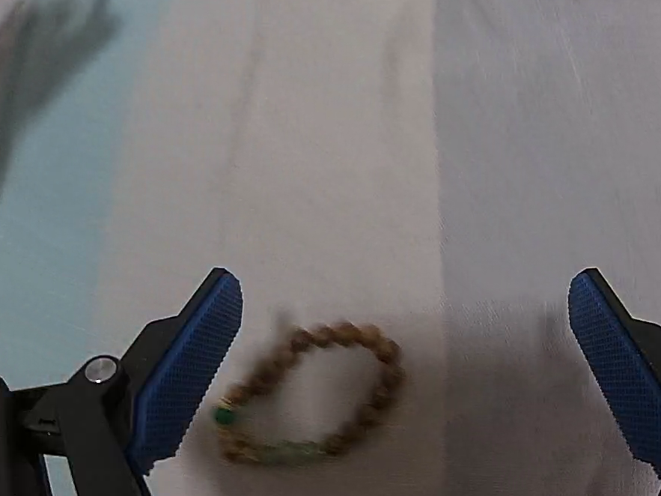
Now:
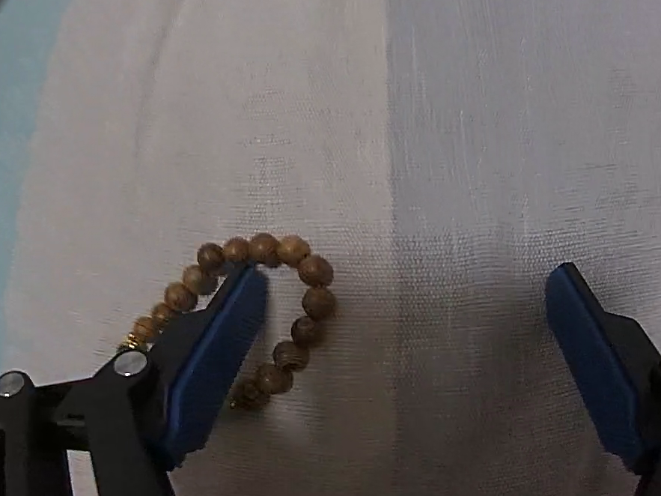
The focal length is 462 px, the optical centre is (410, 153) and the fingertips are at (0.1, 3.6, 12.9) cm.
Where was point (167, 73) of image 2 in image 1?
[245, 175]
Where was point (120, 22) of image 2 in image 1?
[192, 118]
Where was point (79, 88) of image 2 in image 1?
[156, 179]
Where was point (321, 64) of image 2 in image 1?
[383, 177]
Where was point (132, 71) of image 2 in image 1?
[211, 170]
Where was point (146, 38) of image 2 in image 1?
[220, 139]
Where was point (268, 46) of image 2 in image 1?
[336, 158]
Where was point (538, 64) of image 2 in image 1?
[558, 181]
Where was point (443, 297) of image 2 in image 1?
[483, 365]
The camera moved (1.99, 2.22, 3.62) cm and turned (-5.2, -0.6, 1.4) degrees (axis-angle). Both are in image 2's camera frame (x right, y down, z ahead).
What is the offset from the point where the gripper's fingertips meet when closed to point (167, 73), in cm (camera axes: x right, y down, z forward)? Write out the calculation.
Same point in image 1: (245, 175)
Lens distortion: too large to triangulate
Depth ≈ 14.6 cm
Right of the camera ≈ -8.7 cm
Down from the camera ≈ -2.9 cm
From the fingertips = (right, down, depth) − fingertips = (-8.7, -2.9, 14.6) − (0.1, 3.6, 12.9) = (-8.8, -6.5, 1.7) cm
Between the fingers? no
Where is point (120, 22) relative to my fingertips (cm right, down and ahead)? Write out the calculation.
Same point in image 1: (192, 118)
Lens distortion: too large to triangulate
Depth ≈ 15.8 cm
Right of the camera ≈ -12.0 cm
Down from the camera ≈ -5.4 cm
From the fingertips = (right, down, depth) − fingertips = (-12.0, -5.4, 15.8) − (0.1, 3.6, 12.9) = (-12.1, -9.0, 2.9) cm
Between the fingers? no
